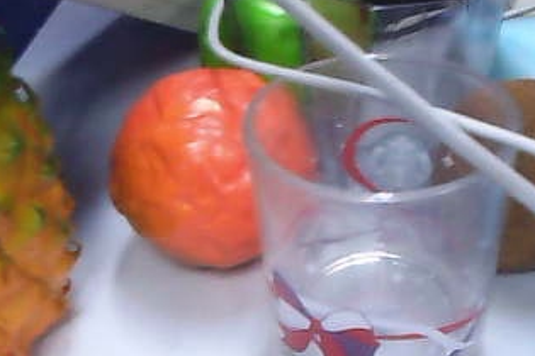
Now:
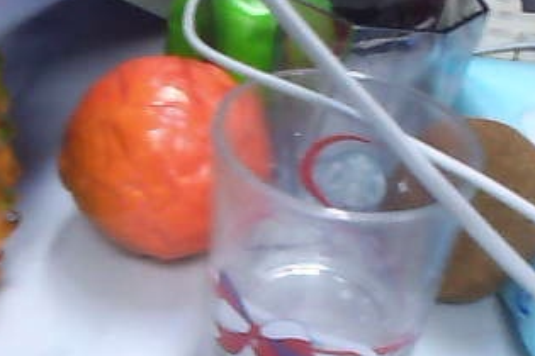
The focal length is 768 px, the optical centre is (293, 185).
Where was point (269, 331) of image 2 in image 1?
[329, 324]
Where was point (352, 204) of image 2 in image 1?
[401, 186]
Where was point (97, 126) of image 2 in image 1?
[139, 147]
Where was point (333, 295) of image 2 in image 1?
[391, 280]
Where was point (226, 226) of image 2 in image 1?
[271, 226]
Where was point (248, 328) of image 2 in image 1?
[309, 323]
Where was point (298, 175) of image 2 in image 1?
[342, 165]
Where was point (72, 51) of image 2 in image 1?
[114, 80]
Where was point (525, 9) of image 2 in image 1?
out of view
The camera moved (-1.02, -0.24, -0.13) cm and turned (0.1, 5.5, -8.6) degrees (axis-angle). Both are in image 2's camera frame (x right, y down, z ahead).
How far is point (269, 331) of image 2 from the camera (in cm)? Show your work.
Same point in image 1: (329, 324)
Lens distortion: small
Without the rotation = (329, 324) rotated by (-0.1, -5.5, 8.6) degrees = (234, 324)
Parallax in x = 234 - 269 = -35 px
Pixels from centre = 234 - 293 = -59 px
Depth = (focal length · move right - pixels from centre · move ahead) / parallax = (768 · (-1.02) - (-59) · (-0.13)) / (-35) = (-783.36 - 7.67) / (-35) = -791.03 / (-35) = 22.6 cm
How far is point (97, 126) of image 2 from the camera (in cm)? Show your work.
Same point in image 1: (139, 147)
Lens distortion: small
Without the rotation = (139, 147) rotated by (-0.1, -5.5, 8.6) degrees = (68, 119)
Parallax in x = 68 - 97 = -29 px
Pixels from centre = 68 - 293 = -225 px
Depth = (focal length · move right - pixels from centre · move ahead) / parallax = (768 · (-1.02) - (-225) · (-0.13)) / (-29) = (-783.36 - 29.25) / (-29) = -812.61 / (-29) = 28.0 cm
